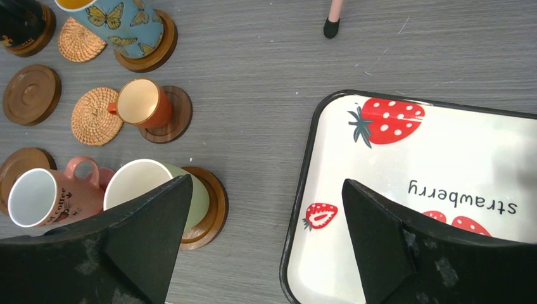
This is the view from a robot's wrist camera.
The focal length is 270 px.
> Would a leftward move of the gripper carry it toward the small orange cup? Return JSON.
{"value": true}
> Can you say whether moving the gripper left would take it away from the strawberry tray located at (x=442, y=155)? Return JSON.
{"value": true}
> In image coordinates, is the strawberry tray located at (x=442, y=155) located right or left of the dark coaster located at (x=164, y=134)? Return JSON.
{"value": "right"}
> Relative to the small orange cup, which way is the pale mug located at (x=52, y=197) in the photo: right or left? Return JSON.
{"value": "left"}
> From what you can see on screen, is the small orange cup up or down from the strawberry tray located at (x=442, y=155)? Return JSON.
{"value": "up"}
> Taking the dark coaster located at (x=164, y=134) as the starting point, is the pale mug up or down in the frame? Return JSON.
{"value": "down"}
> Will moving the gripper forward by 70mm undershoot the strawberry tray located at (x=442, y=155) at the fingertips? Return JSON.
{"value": true}
